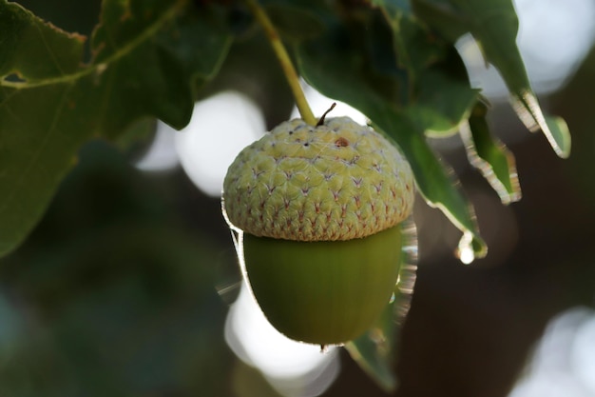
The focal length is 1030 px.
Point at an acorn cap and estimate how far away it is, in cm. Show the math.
Pixel: (318, 182)
Endpoints: (223, 188), (412, 178)
Apparent size = √((412 − 223)² + (188 − 178)²) = 189 px
Actual size ≈ 2.1 cm
Distance = focal length × actual size ÷ apparent size = 1030 × 2.1 ÷ 189 = 11.4 cm
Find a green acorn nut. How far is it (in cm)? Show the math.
Pixel: (320, 226)
Endpoints: (316, 127), (326, 344)
Apparent size = √((326 − 316)² + (344 − 127)²) = 217 px
Actual size ≈ 2.4 cm
Distance = focal length × actual size ÷ apparent size = 1030 × 2.4 ÷ 217 = 11.4 cm
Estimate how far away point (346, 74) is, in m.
0.13
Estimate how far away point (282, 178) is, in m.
0.11
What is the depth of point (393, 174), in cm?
11.7
